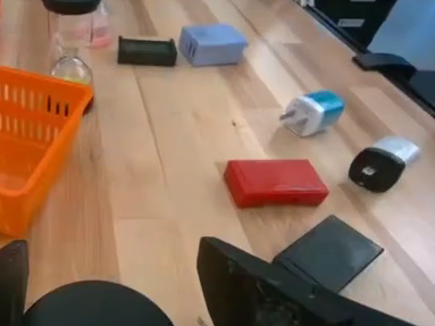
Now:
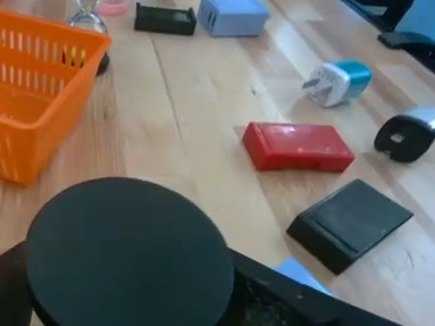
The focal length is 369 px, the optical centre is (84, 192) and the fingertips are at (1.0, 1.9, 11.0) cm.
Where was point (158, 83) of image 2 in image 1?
[141, 119]
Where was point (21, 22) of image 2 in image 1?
[7, 74]
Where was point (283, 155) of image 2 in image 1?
[261, 193]
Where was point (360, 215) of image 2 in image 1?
[334, 251]
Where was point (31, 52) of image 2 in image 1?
[17, 101]
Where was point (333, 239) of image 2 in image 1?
[308, 279]
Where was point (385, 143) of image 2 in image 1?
[358, 176]
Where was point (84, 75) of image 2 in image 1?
[69, 127]
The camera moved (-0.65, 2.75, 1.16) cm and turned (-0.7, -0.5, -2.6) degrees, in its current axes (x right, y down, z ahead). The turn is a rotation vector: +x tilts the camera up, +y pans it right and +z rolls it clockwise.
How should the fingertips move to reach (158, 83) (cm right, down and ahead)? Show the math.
Same point in image 1: (141, 119)
Lens distortion: small
Without the rotation = (141, 119) rotated by (0.7, 0.5, 2.6) degrees = (148, 117)
Disparity in y = 117 - 83 = 34 px
Pixels from centre = 117 - 192 = -75 px
Depth = (focal length * move down - pixels from centre * move ahead) / disparity = (369 * 2.75 - (-75) * 1.16) / 34 = (1014.75 - (-87)) / 34 = 1101.75 / 34 = 32.4 cm
Right of the camera = (x - centre x) * depth / focal length = (158 - 84) * 32.4 / 369 = 6.5 cm
Down from the camera = (y - centre y) * depth / focal length = (83 - 192) * 32.4 / 369 = -9.6 cm
Offset = (right, down, depth) - fingertips = (6.5, -9.6, 32.4) - (1.0, 1.9, 11.0) = (5.5, -11.5, 21.4) cm
Between the fingers? no
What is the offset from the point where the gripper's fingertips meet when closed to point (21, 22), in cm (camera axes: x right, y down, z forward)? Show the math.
Same point in image 1: (7, 74)
Lens distortion: small
Without the rotation = (7, 74) rotated by (0.7, 0.5, 2.6) degrees = (16, 66)
Disparity in y = 66 - 22 = 44 px
Pixels from centre = 66 - 192 = -126 px
Depth = (focal length * move down - pixels from centre * move ahead) / disparity = (369 * 2.75 - (-126) * 1.16) / 44 = (1014.75 - (-146.16)) / 44 = 1160.91 / 44 = 26.4 cm
Right of the camera ≈ -4.6 cm
Down from the camera ≈ -12.3 cm
Offset = (right, down, depth) - fingertips = (-4.6, -12.3, 26.4) - (1.0, 1.9, 11.0) = (-5.6, -14.2, 15.4) cm
Between the fingers? no
